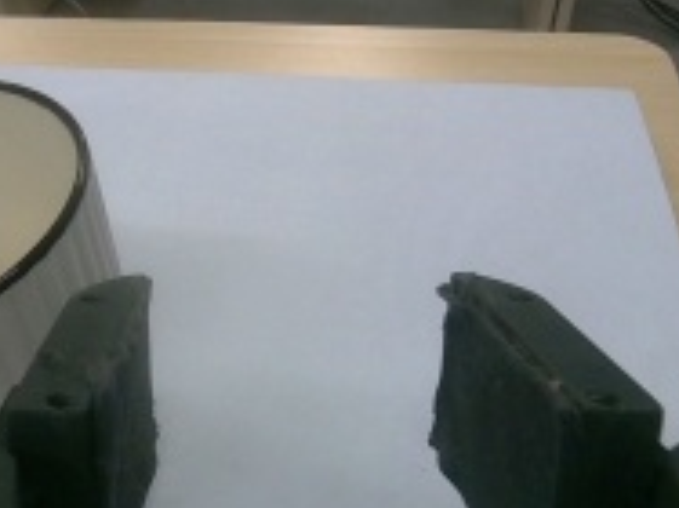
In camera coordinates, the surface at (557,375) has a depth of 7.9 cm.
Going straight from the surface at (179,288) to the surface at (662,81) covers 26.5 cm.
Looking through the camera, the surface at (662,81) is about 40.2 cm away.
In terms of distance to the camera, between the surface at (179,288) and the surface at (186,92) the larger belongs to the surface at (186,92).
The surface at (168,488) is at a depth of 20.6 cm.
Between the surface at (212,288) and the surface at (252,45), the one closer to the camera is the surface at (212,288).
The actual distance between the surface at (557,375) and the surface at (186,92) is close to 30.3 cm.
